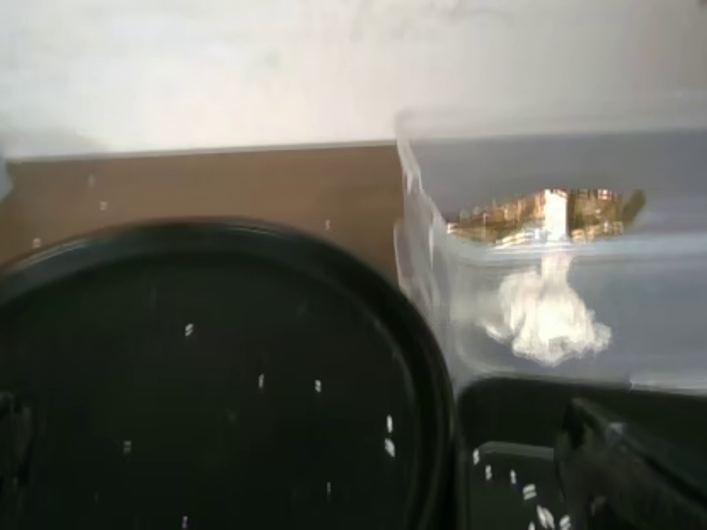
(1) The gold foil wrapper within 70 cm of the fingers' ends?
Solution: yes
